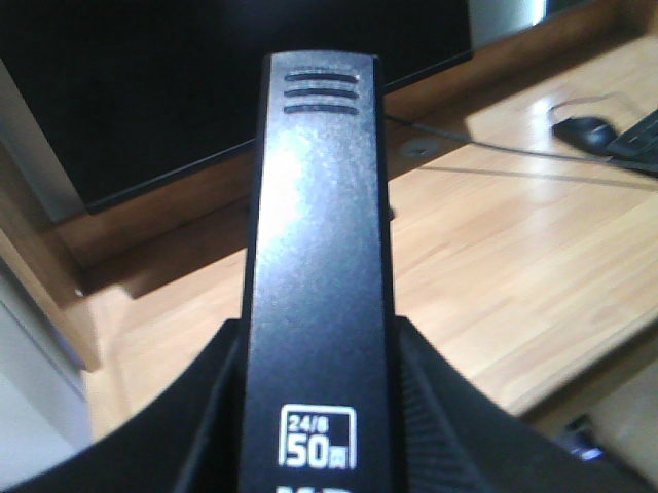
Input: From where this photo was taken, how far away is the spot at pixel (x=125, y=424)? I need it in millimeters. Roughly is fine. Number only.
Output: 73
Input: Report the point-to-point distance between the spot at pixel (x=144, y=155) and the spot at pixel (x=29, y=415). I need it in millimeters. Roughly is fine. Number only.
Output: 322
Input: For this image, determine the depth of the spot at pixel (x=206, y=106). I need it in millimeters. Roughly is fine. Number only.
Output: 571
